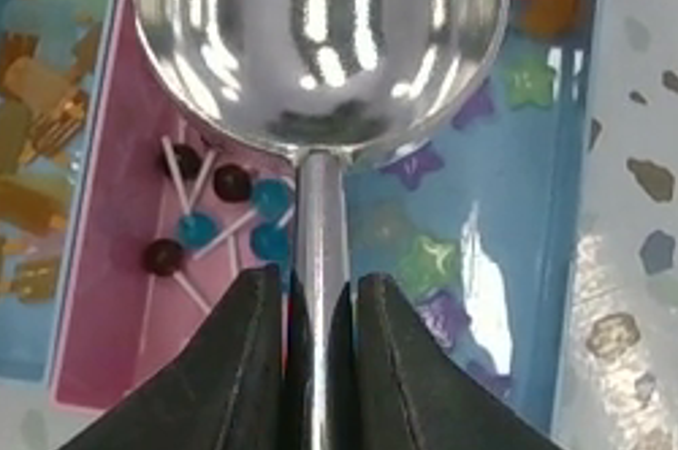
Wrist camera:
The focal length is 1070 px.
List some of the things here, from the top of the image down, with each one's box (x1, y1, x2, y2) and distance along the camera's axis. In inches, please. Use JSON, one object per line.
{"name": "green star candy", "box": [502, 57, 556, 108], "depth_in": 14.9}
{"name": "purple star candy", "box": [382, 144, 445, 192], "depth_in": 14.9}
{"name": "lollipop", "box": [212, 163, 252, 203], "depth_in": 14.9}
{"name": "lollipop", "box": [176, 211, 220, 252], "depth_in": 14.8}
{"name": "lollipop", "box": [141, 239, 212, 314], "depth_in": 14.8}

